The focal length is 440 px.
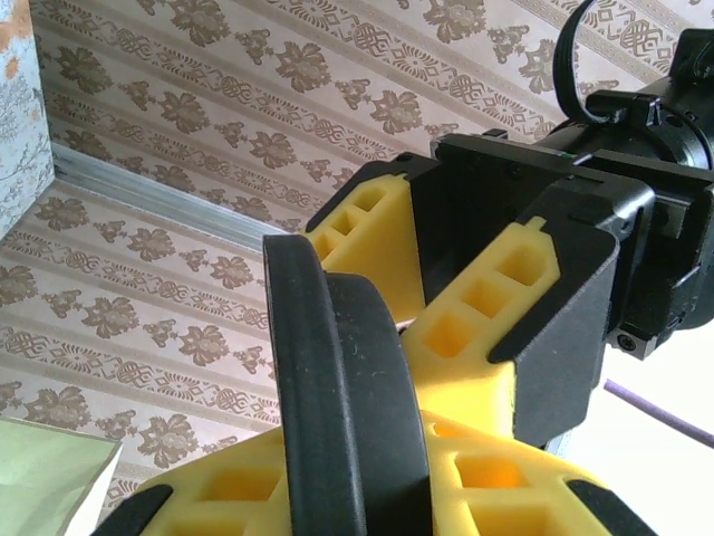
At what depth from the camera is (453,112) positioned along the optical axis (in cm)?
57.8

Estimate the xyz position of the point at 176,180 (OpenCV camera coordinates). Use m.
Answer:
(-0.306, -0.146, 0.724)

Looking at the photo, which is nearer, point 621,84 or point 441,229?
point 441,229

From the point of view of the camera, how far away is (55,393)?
538mm

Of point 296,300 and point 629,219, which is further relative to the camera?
point 629,219

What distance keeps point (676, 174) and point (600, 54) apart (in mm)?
467

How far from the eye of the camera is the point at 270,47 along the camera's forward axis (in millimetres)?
538

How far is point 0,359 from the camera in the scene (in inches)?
21.06

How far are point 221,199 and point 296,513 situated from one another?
751 millimetres

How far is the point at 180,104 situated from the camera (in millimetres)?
613

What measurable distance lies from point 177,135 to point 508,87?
18.74 inches

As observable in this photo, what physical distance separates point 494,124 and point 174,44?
42.9cm

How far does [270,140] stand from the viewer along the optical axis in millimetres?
643

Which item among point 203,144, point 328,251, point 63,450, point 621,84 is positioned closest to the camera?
point 328,251

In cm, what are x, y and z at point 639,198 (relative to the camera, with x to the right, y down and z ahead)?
(6.5, -1.6, 10.1)

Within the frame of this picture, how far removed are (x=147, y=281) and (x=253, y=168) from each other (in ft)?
0.791

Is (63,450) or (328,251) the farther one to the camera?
(63,450)

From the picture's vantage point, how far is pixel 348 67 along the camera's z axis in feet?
1.793

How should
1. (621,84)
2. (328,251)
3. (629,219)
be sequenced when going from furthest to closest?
(621,84) → (328,251) → (629,219)

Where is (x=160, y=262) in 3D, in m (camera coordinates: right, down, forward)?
(-0.322, -0.008, 0.698)

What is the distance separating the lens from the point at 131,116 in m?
0.639

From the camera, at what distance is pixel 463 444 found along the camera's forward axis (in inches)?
2.62
